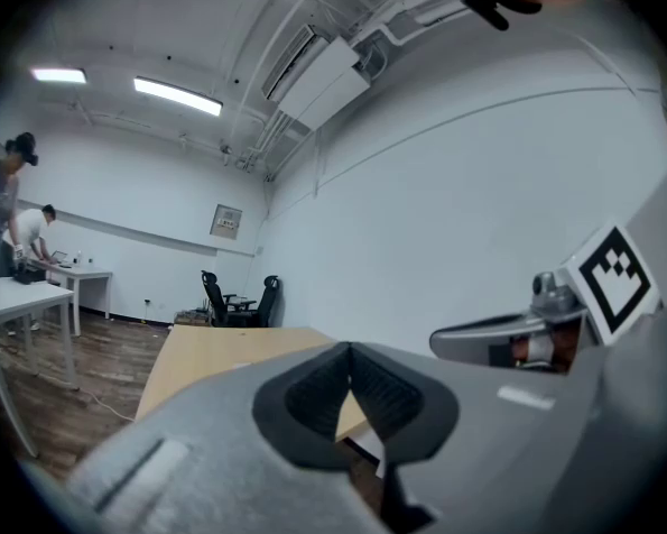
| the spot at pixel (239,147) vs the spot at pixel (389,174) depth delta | 123.8 cm |
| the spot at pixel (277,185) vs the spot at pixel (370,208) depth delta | 180.1 cm |
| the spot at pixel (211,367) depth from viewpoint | 54.8 cm |
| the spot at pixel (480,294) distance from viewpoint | 54.8 cm |
